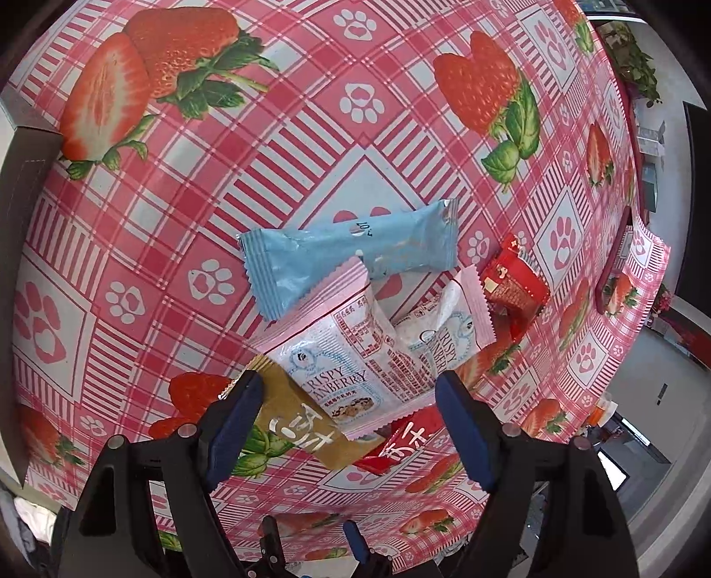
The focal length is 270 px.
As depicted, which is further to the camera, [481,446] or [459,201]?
[459,201]

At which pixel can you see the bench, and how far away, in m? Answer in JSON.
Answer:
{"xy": [187, 213], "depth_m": 0.093}

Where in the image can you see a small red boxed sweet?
(516, 284)

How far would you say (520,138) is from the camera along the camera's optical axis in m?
0.129

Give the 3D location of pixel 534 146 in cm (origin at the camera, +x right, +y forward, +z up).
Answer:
(12.7, 13.5, 10.8)

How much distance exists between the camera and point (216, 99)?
77mm

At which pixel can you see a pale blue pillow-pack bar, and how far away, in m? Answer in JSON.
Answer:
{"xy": [351, 254], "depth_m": 0.118}

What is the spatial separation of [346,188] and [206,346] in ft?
0.323

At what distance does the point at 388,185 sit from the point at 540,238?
0.457 feet

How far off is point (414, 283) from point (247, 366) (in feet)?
0.320

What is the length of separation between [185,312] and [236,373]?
42 mm

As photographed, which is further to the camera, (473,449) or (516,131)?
(516,131)

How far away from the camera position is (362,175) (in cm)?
11.2

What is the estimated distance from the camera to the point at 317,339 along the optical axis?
0.115m

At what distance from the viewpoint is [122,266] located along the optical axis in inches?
3.52

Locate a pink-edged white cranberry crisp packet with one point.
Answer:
(337,359)

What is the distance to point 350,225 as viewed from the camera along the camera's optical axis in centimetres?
11.6

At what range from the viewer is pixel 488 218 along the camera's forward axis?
0.146 m

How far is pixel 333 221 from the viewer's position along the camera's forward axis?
11.6cm

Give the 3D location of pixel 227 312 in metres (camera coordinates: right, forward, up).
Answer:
(-0.056, 0.117, -0.005)

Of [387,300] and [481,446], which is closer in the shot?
[481,446]
